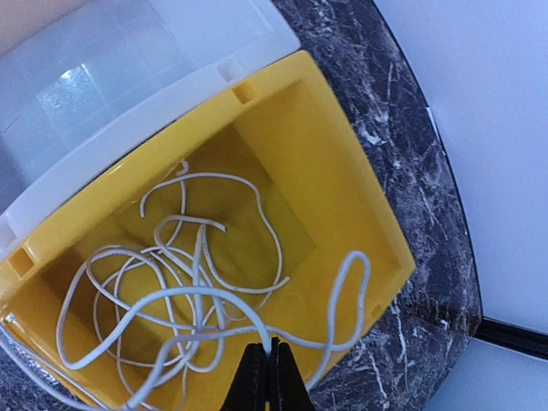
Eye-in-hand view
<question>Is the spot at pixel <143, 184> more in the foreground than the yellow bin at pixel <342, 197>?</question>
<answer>yep</answer>
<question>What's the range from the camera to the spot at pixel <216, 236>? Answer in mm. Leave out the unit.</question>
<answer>170</answer>
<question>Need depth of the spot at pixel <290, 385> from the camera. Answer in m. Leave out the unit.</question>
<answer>0.066</answer>
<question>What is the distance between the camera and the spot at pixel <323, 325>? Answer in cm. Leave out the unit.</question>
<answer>13.8</answer>
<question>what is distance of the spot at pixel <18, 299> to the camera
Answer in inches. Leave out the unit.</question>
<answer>3.6</answer>
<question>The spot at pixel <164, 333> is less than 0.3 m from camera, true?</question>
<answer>yep</answer>
